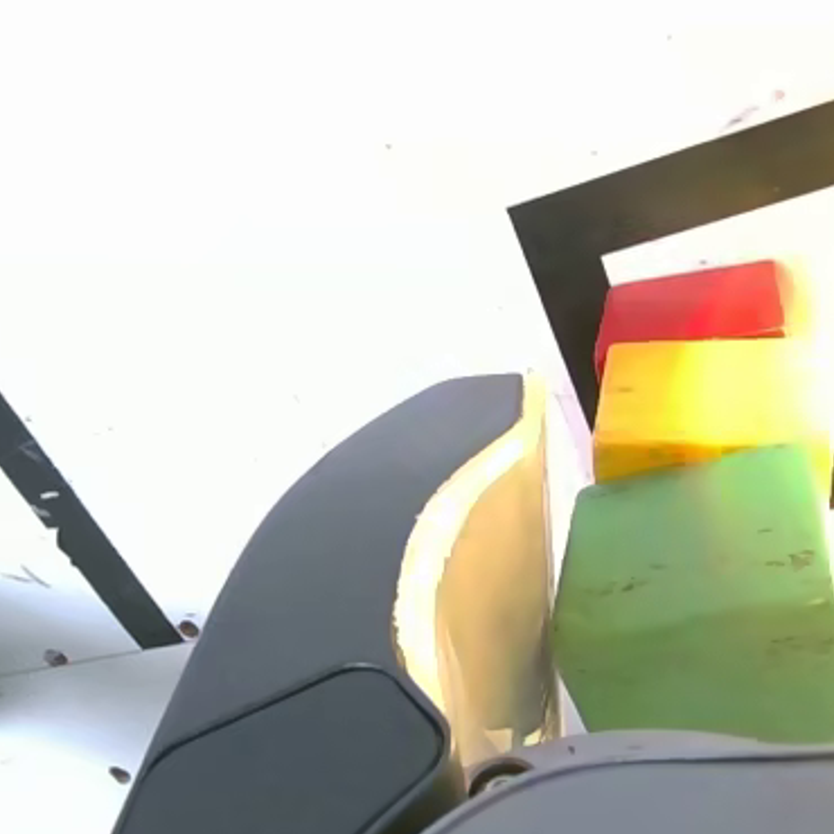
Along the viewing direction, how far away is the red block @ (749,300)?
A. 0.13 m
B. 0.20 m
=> B. 0.20 m
